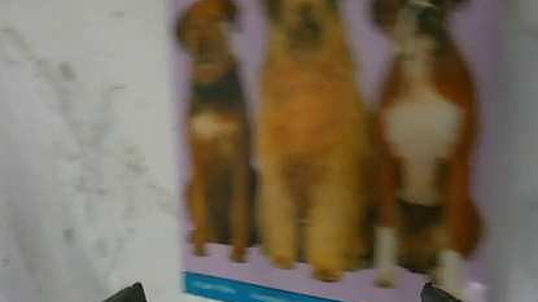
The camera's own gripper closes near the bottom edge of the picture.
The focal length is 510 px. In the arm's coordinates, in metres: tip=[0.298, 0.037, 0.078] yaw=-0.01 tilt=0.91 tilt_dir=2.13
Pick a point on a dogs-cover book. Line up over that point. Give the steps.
Dogs-cover book: pixel (335, 38)
Spot straight below the gripper: (361, 266)
Error right in the image ≈ -0.013 m
Error up in the image ≈ 0.085 m
Image right, in the arm's axes = (cos(yaw), sin(yaw)) = (cos(-0.01), sin(-0.01)) = (1.000, -0.010)
Image up, in the arm's axes = (-sin(yaw), cos(yaw)) = (0.010, 1.000)
Move = error right × image right + error up × image up = -0.013 × (1.000, -0.010) + 0.085 × (0.010, 1.000) = (-0.012, 0.085) m
Target = tip + move = (0.298, 0.037) + (-0.012, 0.085) = (0.286, 0.122) m
Length of the move = √((-0.012)² + 0.085²) = 0.086 m
Lined up to begin with (within 0.02 m)? 0.086 ≥ 0.02, so no
